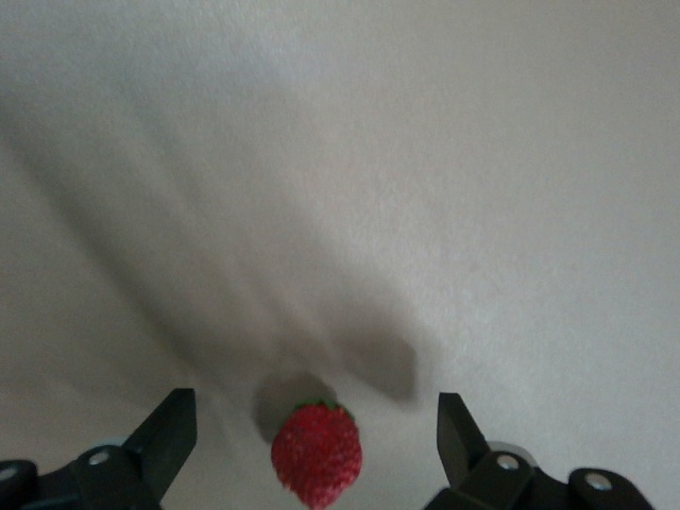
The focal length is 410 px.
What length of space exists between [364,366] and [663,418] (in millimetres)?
130

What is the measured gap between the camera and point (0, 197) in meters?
0.133

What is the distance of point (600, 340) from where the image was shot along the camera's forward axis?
163 mm

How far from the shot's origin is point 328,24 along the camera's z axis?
0.136 m

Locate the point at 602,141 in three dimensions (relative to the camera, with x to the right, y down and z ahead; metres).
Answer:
(0.096, -0.044, 0.151)

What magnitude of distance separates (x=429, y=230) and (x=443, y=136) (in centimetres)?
3.3

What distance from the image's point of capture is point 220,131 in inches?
5.40

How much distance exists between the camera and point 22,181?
0.438 feet

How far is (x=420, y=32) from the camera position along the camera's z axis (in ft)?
0.455

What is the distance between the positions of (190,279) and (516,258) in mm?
119

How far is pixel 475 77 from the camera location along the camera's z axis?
0.469 feet

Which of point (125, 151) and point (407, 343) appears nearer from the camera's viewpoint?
point (125, 151)

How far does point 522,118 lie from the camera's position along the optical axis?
147 millimetres

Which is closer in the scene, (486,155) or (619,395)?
(486,155)

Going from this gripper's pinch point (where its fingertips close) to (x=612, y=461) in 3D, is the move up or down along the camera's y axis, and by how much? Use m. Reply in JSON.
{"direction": "down", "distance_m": 0.023}

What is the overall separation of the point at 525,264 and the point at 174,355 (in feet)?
0.438

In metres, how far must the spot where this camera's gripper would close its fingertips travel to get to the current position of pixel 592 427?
0.114

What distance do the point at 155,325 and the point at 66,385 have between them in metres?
0.038

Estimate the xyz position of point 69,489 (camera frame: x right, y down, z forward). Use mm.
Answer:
(-66, 55, 99)

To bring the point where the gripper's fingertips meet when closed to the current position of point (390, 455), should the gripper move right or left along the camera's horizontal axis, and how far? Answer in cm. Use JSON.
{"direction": "right", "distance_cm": 2.9}

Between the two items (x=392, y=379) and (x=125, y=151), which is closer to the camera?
(x=125, y=151)

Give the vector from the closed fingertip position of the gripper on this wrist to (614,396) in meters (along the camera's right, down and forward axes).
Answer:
(0.122, -0.006, 0.004)

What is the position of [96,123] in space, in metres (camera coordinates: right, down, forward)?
(-0.081, -0.044, 0.133)

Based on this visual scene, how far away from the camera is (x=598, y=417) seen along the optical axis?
0.168 metres

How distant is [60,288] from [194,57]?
9.0 centimetres
